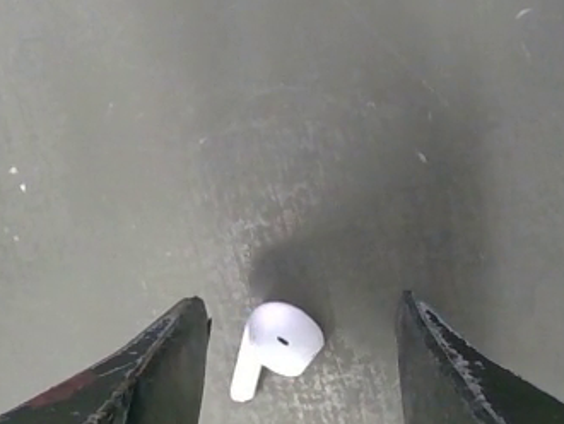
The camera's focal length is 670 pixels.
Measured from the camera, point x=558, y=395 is 14.0 cm away.
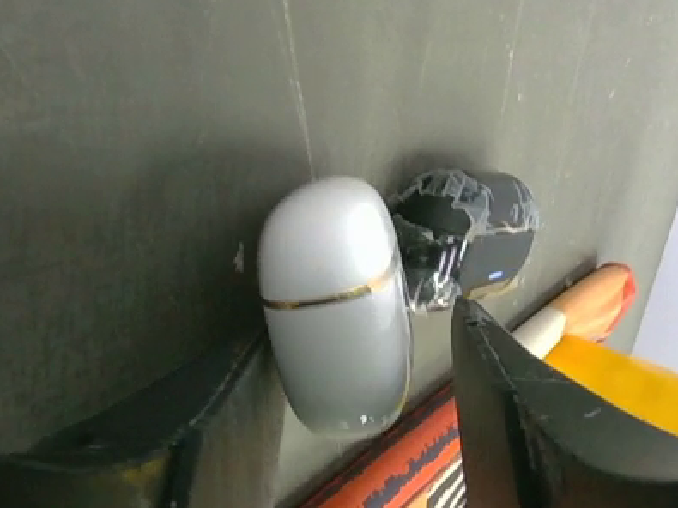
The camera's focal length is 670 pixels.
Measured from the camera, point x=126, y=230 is 11.3 cm away.
